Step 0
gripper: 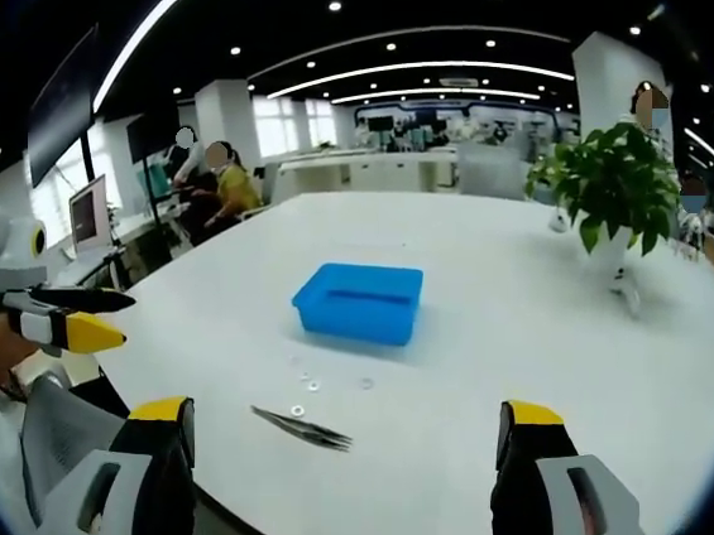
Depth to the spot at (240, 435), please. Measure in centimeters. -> About 22.6 cm.
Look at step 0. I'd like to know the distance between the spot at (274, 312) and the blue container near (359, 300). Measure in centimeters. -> About 14.4 cm.
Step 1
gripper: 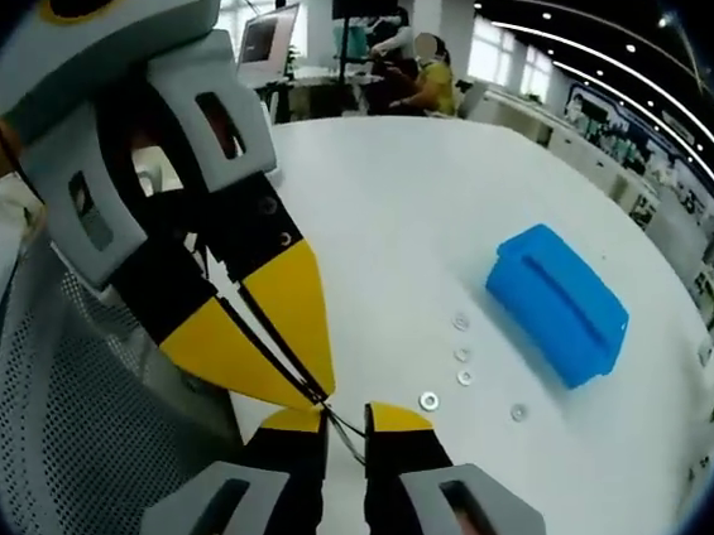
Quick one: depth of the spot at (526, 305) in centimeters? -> About 21.9 cm.
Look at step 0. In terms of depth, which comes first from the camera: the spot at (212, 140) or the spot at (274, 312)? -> The spot at (274, 312).
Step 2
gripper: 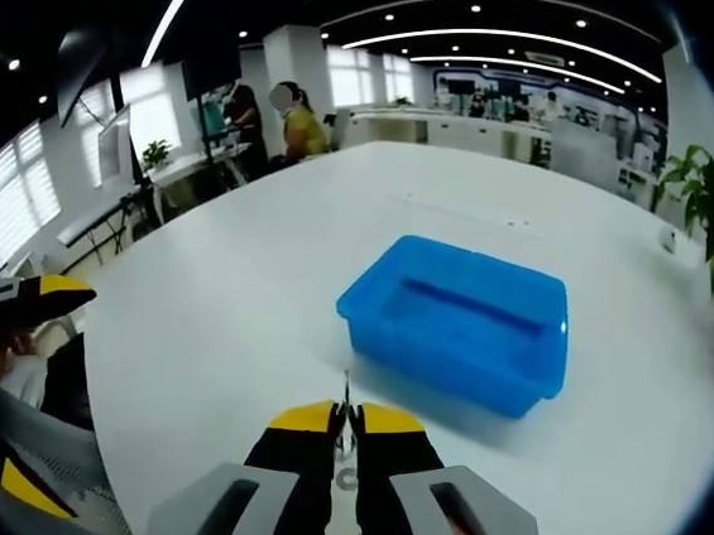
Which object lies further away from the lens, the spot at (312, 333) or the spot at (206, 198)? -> The spot at (206, 198).
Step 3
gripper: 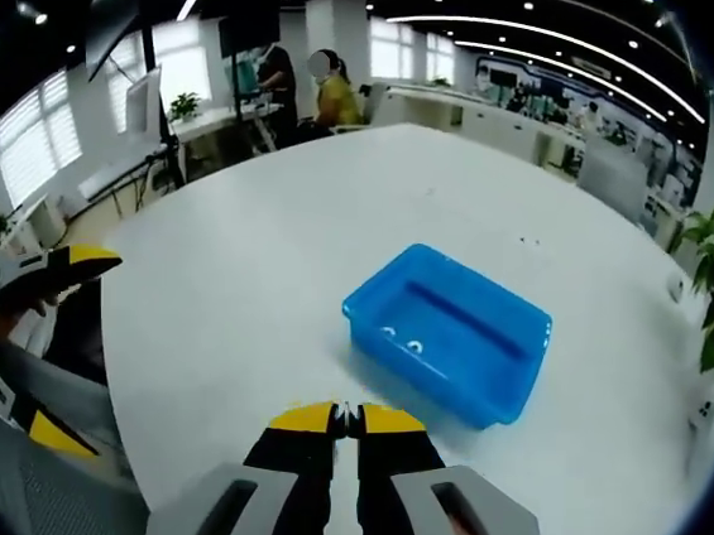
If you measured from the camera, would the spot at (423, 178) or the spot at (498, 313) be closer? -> The spot at (498, 313).
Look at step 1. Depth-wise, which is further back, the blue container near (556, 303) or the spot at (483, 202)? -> The spot at (483, 202).
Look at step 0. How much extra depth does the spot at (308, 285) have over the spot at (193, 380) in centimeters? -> About 10.8 cm.
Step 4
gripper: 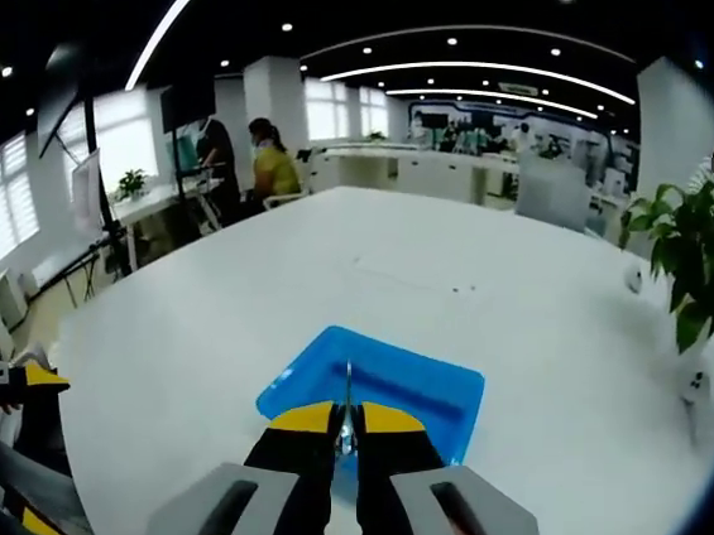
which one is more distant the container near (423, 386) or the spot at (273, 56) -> The spot at (273, 56).
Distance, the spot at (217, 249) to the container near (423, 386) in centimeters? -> About 58.0 cm.
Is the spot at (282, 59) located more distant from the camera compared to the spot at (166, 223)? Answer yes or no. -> Yes.
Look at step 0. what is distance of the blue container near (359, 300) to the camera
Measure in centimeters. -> About 43.4 cm.
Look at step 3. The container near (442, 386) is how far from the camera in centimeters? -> About 18.2 cm.
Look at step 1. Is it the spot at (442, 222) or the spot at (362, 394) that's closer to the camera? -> The spot at (362, 394).
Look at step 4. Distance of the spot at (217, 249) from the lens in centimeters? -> About 60.8 cm.
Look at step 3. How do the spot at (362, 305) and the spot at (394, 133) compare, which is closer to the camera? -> The spot at (362, 305).
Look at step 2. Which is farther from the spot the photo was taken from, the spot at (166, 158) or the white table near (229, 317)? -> The spot at (166, 158).
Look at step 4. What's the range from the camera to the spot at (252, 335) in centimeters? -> About 34.0 cm.
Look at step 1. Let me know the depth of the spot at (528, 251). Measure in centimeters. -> About 29.5 cm.
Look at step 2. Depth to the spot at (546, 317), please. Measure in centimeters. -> About 20.1 cm.
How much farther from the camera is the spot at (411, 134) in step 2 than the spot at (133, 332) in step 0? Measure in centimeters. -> 298.5 cm.
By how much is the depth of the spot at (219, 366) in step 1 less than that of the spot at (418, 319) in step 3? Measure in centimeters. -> 21.1 cm.
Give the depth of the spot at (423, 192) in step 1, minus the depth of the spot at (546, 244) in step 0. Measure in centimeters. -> -17.8 cm.
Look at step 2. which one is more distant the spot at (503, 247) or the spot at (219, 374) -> The spot at (503, 247).
